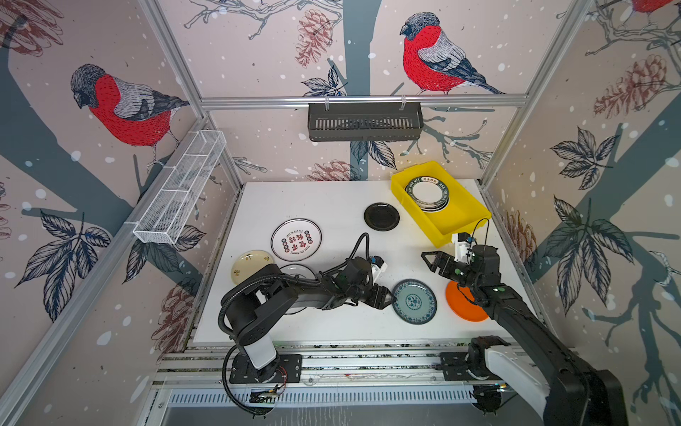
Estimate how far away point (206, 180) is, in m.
0.832
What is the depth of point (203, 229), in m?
0.998
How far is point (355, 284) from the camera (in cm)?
72.0
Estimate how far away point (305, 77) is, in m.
0.932
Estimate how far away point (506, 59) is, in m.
0.887
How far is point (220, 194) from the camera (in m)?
1.152
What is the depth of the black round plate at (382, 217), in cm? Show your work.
Real span ≈ 15.5 cm
Edges: (363, 217), (400, 217)
Span in the image = 400 - 363 = 37 px
Focal length ≈ 260 px
Distance = focal length * real span / span in the image = 260 * 15.5 / 37 = 108.9 cm
